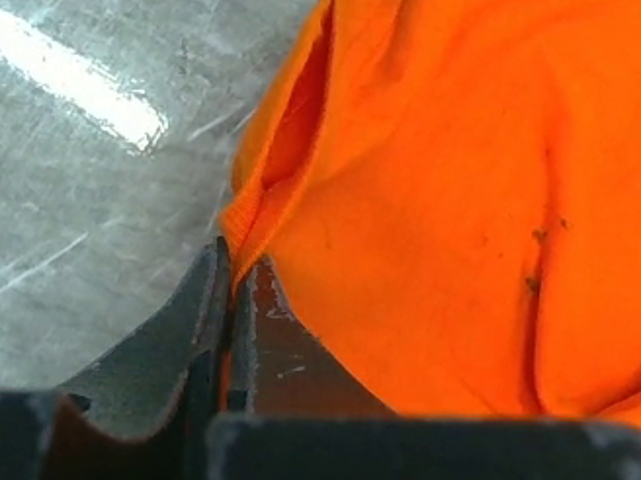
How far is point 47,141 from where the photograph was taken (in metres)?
0.253

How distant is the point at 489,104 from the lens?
0.301 meters

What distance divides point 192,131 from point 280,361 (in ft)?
0.621

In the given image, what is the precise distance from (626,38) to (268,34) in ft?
0.508

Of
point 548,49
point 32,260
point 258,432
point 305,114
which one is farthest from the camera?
point 548,49

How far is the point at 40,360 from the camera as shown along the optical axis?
0.839ft

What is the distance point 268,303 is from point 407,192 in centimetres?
18.1

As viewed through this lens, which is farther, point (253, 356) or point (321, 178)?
point (321, 178)

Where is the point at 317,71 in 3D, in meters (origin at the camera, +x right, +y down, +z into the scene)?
(-0.001, -0.052, 0.230)

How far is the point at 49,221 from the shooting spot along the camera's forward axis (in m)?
0.254

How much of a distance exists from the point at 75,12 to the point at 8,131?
0.154 feet

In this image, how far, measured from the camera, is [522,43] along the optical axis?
305mm

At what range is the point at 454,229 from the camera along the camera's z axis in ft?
0.965

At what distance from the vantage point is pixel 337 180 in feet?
0.903

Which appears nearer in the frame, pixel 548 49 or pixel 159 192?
pixel 159 192

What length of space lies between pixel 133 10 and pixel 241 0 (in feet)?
0.129

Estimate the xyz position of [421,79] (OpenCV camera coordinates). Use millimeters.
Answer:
(35, -57, 267)

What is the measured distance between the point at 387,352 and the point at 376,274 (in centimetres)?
2.9

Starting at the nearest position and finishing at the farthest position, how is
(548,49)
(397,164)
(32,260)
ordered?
(32,260) → (397,164) → (548,49)

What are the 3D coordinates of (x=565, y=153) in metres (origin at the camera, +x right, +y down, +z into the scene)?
(0.097, -0.035, 0.309)

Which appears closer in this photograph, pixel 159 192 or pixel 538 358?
pixel 159 192

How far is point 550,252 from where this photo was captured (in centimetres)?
30.6

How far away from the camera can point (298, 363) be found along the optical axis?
0.091 metres
